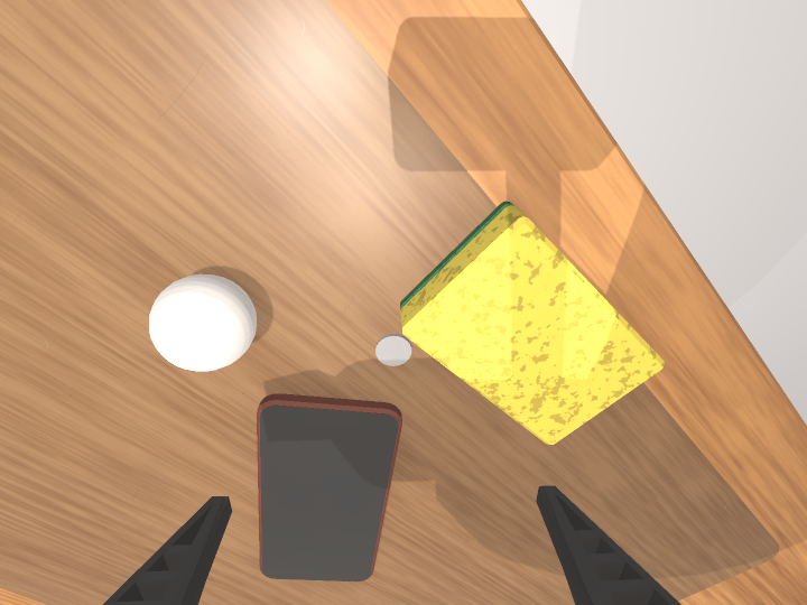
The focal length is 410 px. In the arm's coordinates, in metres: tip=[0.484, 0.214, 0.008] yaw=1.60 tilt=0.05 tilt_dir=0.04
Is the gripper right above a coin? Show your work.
Coin: at (393, 350)
Spot straight below the gripper: (384, 335)
Offset right in the image ~ 0.004 m
Offset up in the image ~ -0.007 m
Image right, in the arm's axes = (cos(yaw), sin(yaw)) = (cos(1.60), sin(1.60)) = (-0.029, 1.000)
Image up, in the arm's axes = (-sin(yaw), cos(yaw)) = (-1.000, -0.029)
Move = offset right * image right + offset up * image up = 0.004 * (-0.029, 1.000) + (-0.007) * (-1.000, -0.029) = (0.007, 0.004) m
Target = tip + move = (0.484, 0.214) + (0.007, 0.004) = (0.491, 0.218) m
Length of the move = sqrt(0.007**2 + 0.004**2) = 0.008 m
Lined up (within 0.02 m)? 0.008 < 0.02, so yes
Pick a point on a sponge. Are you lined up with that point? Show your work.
Sponge: at (526, 328)
Spot straight below the gripper: (384, 335)
Offset right in the image ~ 0.059 m
Offset up in the image ~ 0.018 m
Image right, in the arm's axes = (cos(yaw), sin(yaw)) = (cos(1.60), sin(1.60)) = (-0.029, 1.000)
Image up, in the arm's axes = (-sin(yaw), cos(yaw)) = (-1.000, -0.029)
Move = offset right * image right + offset up * image up = 0.059 * (-0.029, 1.000) + 0.018 * (-1.000, -0.029) = (-0.020, 0.058) m
Target = tip + move = (0.484, 0.214) + (-0.020, 0.058) = (0.464, 0.272) m
Length of the move = sqrt((-0.020)**2 + 0.058**2) = 0.061 m
Lined up (within 0.02 m)? 0.061 >= 0.02, so no
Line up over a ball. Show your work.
Ball: at (202, 323)
Spot straight below the gripper: (384, 335)
Offset right in the image ~ -0.067 m
Offset up in the image ~ 0.029 m
Image right, in the arm's axes = (cos(yaw), sin(yaw)) = (cos(1.60), sin(1.60)) = (-0.029, 1.000)
Image up, in the arm's axes = (-sin(yaw), cos(yaw)) = (-1.000, -0.029)
Move = offset right * image right + offset up * image up = -0.067 * (-0.029, 1.000) + 0.029 * (-1.000, -0.029) = (-0.027, -0.068) m
Target = tip + move = (0.484, 0.214) + (-0.027, -0.068) = (0.457, 0.146) m
Length of the move = sqrt((-0.027)**2 + (-0.068)**2) = 0.073 m
Lined up already (within 0.02 m)? 0.073 >= 0.02, so no
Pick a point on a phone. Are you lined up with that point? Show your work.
Phone: at (323, 484)
Spot straight below the gripper: (384, 335)
Offset right in the image ~ -0.037 m
Offset up in the image ~ -0.095 m
Image right, in the arm's axes = (cos(yaw), sin(yaw)) = (cos(1.60), sin(1.60)) = (-0.029, 1.000)
Image up, in the arm's axes = (-sin(yaw), cos(yaw)) = (-1.000, -0.029)
Move = offset right * image right + offset up * image up = -0.037 * (-0.029, 1.000) + (-0.095) * (-1.000, -0.029) = (0.096, -0.034) m
Target = tip + move = (0.484, 0.214) + (0.096, -0.034) = (0.580, 0.180) m
Length of the move = sqrt(0.096**2 + (-0.034)**2) = 0.102 m
Lined up (within 0.02 m)? 0.102 >= 0.02, so no
